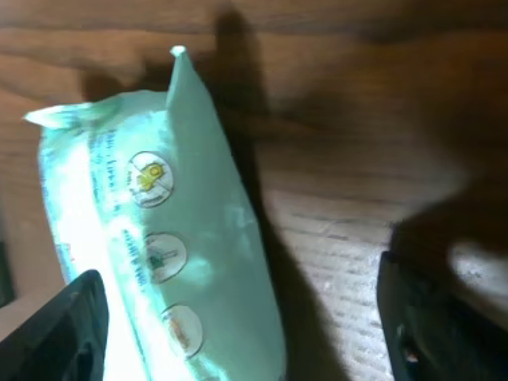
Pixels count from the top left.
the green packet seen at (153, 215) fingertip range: 1.0 inches.
